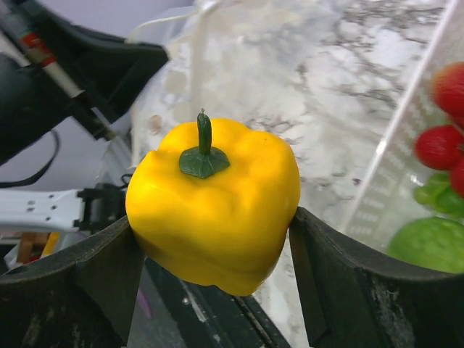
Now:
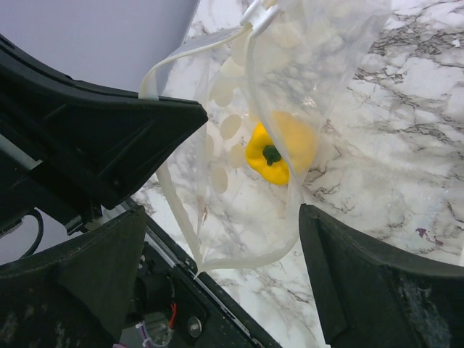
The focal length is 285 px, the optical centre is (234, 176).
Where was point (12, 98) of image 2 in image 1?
moved
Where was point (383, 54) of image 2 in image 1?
[361, 24]
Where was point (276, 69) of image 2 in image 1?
[272, 29]
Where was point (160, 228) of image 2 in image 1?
hidden
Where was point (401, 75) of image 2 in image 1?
[372, 45]
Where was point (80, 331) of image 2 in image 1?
on the gripper
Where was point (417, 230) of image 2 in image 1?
[353, 180]
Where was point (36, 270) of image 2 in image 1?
on the gripper
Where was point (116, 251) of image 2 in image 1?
on the gripper
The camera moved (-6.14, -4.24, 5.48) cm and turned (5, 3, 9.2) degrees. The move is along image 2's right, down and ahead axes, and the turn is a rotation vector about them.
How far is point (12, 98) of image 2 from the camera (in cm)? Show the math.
In image 1: it moved, so can't triangulate
Depth ≈ 12.3 cm
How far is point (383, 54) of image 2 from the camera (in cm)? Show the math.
In image 1: (361, 24)
Lens distortion: small
Without the rotation = (361, 24) rotated by (-5, -3, -9.2) degrees = (316, 41)
Shift in x = 316 - 383 = -67 px
Pixels from centre = 316 - 234 = 82 px
Depth = (focal length · move right - pixels from centre · move ahead) / shift = (285 · (-6.14) - 82 · 5.48) / (-67) = (-1749.9 - 449.36) / (-67) = -2199.26 / (-67) = 32.8 cm
